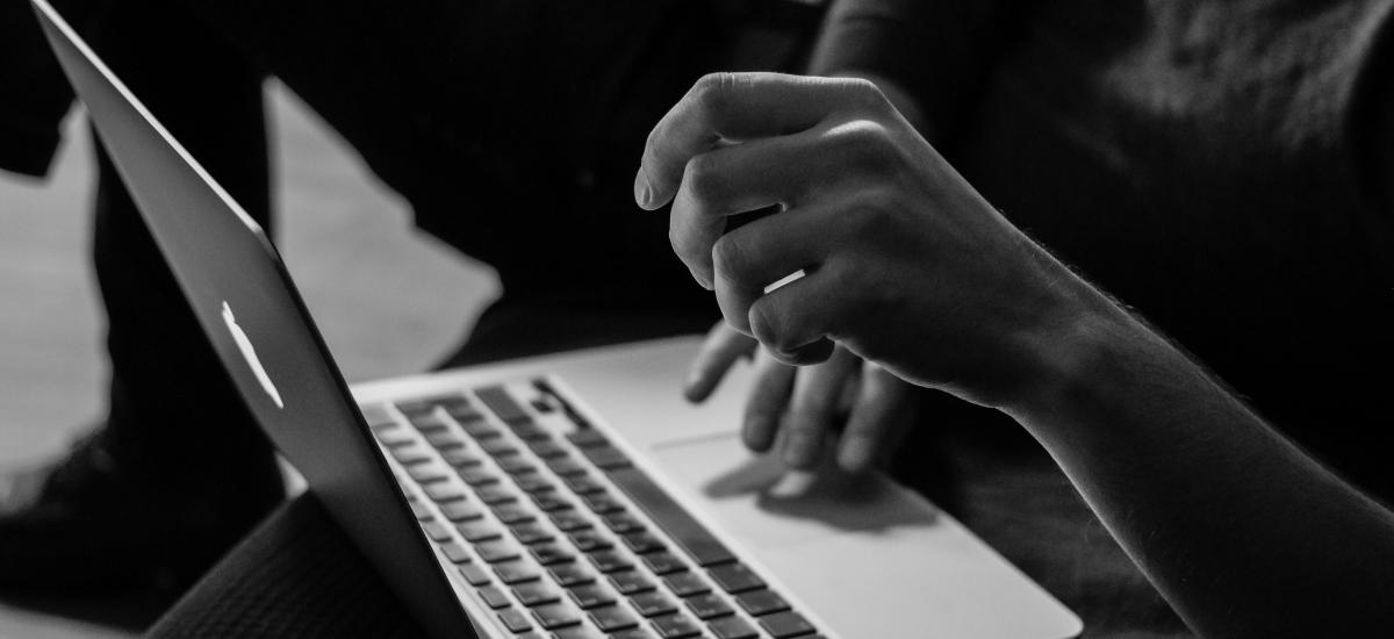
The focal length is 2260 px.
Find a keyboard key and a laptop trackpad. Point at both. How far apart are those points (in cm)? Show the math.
Keyboard key: at (672, 518), depth: about 97.3 cm
Laptop trackpad: at (785, 495), depth: about 101.1 cm
Offset in the image plane: about 5.0 cm
Depth offset = 101.1 - 97.3 = 3.8 cm
Distance = sqrt(offset in the image plane^2 + depth offset^2) = sqrt(5.0^2 + 3.8^2) = 6.3 cm
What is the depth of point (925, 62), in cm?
117.0
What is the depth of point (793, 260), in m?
0.792
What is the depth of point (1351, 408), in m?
1.019
